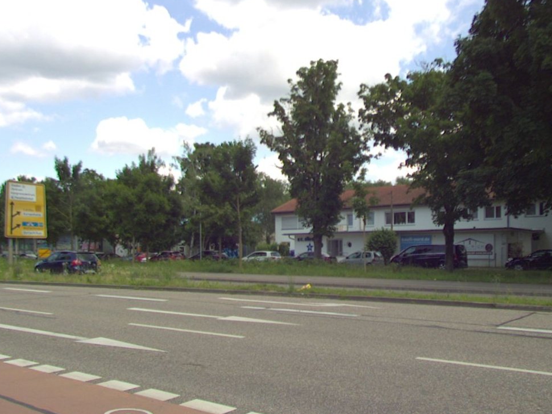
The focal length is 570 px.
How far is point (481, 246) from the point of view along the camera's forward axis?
45.8 m

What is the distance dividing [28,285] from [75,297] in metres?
6.31

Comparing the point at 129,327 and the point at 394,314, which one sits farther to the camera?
the point at 394,314

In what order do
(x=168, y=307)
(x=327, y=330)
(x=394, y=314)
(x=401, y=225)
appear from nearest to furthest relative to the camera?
(x=327, y=330) < (x=394, y=314) < (x=168, y=307) < (x=401, y=225)

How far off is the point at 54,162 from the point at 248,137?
2094 centimetres

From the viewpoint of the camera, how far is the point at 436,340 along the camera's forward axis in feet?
27.9

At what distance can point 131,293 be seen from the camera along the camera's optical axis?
18457 mm

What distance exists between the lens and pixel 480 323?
10.1 metres

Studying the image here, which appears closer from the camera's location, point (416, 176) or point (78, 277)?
point (78, 277)

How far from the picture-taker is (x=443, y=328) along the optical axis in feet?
31.9

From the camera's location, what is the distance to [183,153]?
6681 cm

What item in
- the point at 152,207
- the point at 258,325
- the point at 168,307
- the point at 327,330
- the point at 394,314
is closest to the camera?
the point at 327,330

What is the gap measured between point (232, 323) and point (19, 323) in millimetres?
4481

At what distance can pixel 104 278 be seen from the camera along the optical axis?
72.0 feet

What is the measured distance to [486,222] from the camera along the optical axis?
54063 millimetres

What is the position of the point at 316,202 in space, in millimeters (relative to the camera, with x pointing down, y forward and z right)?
(-341, 41948, 3020)

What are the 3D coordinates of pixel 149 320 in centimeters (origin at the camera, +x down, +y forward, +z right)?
(224, 1139, -256)

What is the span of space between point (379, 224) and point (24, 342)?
54.9 m

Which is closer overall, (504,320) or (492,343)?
(492,343)

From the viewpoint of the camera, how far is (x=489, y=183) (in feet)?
82.4

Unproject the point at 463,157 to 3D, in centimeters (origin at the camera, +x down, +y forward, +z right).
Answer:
(-252, 2975, 983)

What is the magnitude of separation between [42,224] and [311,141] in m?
22.4

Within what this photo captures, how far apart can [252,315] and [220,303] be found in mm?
2896
